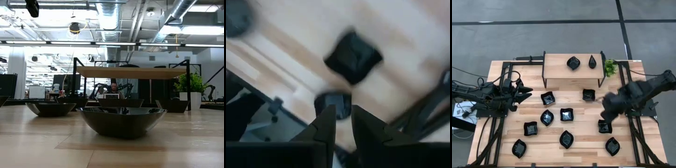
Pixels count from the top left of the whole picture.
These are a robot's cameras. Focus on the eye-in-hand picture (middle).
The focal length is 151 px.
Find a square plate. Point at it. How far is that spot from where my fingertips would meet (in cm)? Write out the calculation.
Where the fingertips would meet: at (343, 110), depth ≈ 10.9 cm
Square plate: at (353, 57), depth ≈ 29.2 cm
Forward = object depth − fingertip depth = 29.2 − 10.9 = 18.3 cm
Right of the fingertips ≈ 3.7 cm
Down from the fingertips ≈ -7.2 cm
Straight-line distance = √(forward² + right² + down²) = √(18.3² + 3.7² + (-7.2)²) = 20.0 cm
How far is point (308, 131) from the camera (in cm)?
6.6
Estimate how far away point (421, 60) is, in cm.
29.0
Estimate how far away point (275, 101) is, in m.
0.403
